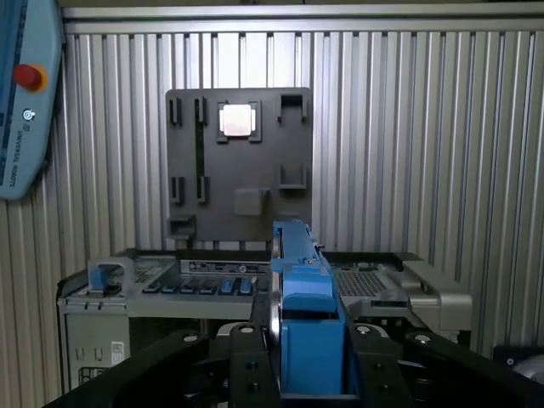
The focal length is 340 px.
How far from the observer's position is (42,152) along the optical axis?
0.469 metres

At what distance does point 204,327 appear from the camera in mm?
476

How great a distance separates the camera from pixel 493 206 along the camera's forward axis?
480 millimetres

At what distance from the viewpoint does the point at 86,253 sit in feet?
1.670

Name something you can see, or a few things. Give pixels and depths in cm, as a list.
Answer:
- light-blue teach pendant (20, 93): 45.5 cm

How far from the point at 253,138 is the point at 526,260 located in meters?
0.434

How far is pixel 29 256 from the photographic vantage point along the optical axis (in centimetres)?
51.3

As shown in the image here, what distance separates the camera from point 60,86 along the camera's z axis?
48.5 cm

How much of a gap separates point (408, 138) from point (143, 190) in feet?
1.288

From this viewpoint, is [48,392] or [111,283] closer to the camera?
[111,283]

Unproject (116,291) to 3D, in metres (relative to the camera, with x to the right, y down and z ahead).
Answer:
(-0.165, 0.089, 0.355)

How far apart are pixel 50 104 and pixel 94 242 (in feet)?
0.674

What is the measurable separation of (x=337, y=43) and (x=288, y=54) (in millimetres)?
70

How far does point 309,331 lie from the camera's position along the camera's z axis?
0.370 feet

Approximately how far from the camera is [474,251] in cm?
48.7

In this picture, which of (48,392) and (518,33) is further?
(48,392)

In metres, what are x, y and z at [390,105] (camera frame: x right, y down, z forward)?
(0.166, -0.144, 0.470)
